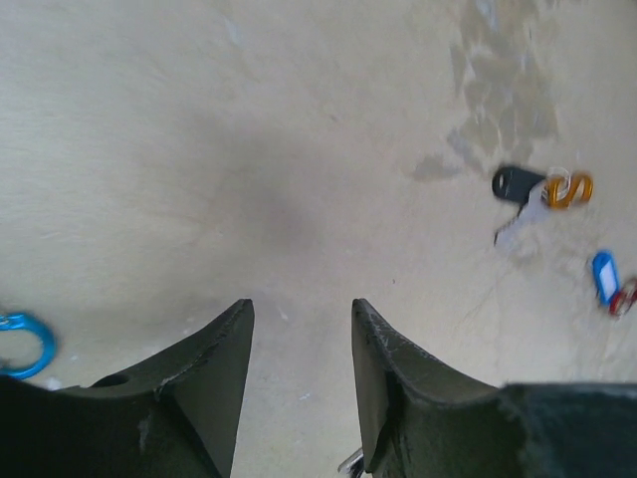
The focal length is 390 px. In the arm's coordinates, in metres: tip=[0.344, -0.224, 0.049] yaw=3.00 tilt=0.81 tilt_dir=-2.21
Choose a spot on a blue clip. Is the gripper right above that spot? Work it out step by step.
Blue clip: pixel (604, 268)
Where the gripper would land: (272, 287)
Error right in the image ≈ 0.261 m
Error up in the image ≈ -0.014 m (measured parallel to the ground, though from here the point appears above the landing spot)
Image right, in the arm's axes = (cos(yaw), sin(yaw)) = (cos(3.00), sin(3.00)) = (-0.990, 0.141)
Image up, in the arm's axes = (-sin(yaw), cos(yaw)) = (-0.141, -0.990)
Move = error right × image right + error up × image up = 0.261 × (-0.990, 0.141) + (-0.014) × (-0.141, -0.990) = (-0.256, 0.051) m
Target = tip + move = (0.344, -0.224) + (-0.256, 0.051) = (0.088, -0.173) m
Distance to move = √((-0.256)² + 0.051²) = 0.261 m
Lined up (within 0.02 m)? 0.261 ≥ 0.02, so no
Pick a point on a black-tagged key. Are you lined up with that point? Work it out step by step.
Black-tagged key: pixel (512, 184)
Where the gripper would land: (272, 287)
Error right in the image ≈ 0.148 m
Error up in the image ≈ 0.047 m
Image right, in the arm's axes = (cos(yaw), sin(yaw)) = (cos(3.00), sin(3.00)) = (-0.990, 0.141)
Image up, in the arm's axes = (-sin(yaw), cos(yaw)) = (-0.141, -0.990)
Move = error right × image right + error up × image up = 0.148 × (-0.990, 0.141) + 0.047 × (-0.141, -0.990) = (-0.153, -0.026) m
Target = tip + move = (0.344, -0.224) + (-0.153, -0.026) = (0.191, -0.250) m
Distance to move = √((-0.153)² + (-0.026)²) = 0.155 m
Lined up (within 0.02 m)? 0.155 ≥ 0.02, so no
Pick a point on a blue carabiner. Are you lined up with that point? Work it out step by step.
Blue carabiner: pixel (18, 321)
Where the gripper would land: (272, 287)
Error right in the image ≈ -0.094 m
Error up in the image ≈ 0.000 m
Image right, in the arm's axes = (cos(yaw), sin(yaw)) = (cos(3.00), sin(3.00)) = (-0.990, 0.141)
Image up, in the arm's axes = (-sin(yaw), cos(yaw)) = (-0.141, -0.990)
Move = error right × image right + error up × image up = -0.094 × (-0.990, 0.141) + 0.000 × (-0.141, -0.990) = (0.093, -0.013) m
Target = tip + move = (0.344, -0.224) + (0.093, -0.013) = (0.437, -0.237) m
Distance to move = √(0.093² + (-0.013)²) = 0.094 m
Lined up (within 0.02 m)? 0.094 ≥ 0.02, so no
